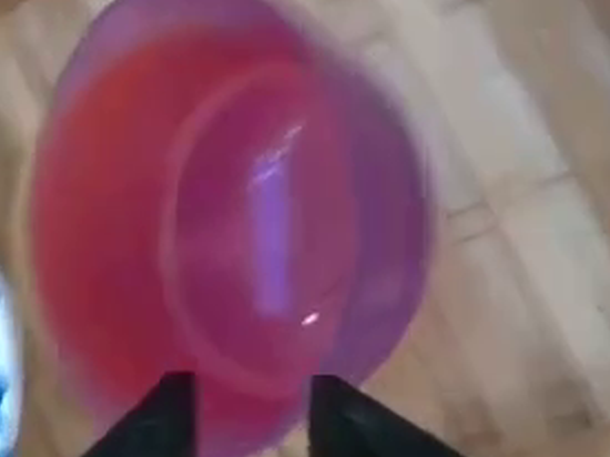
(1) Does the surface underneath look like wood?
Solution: Yes, it looks like wood.
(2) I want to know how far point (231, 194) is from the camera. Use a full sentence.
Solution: The depth of point (231, 194) is 0.212 meters.
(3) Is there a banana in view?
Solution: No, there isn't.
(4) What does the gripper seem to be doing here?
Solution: It seems to be reaching toward or moving over the bowls, perhaps to pick up or place something.
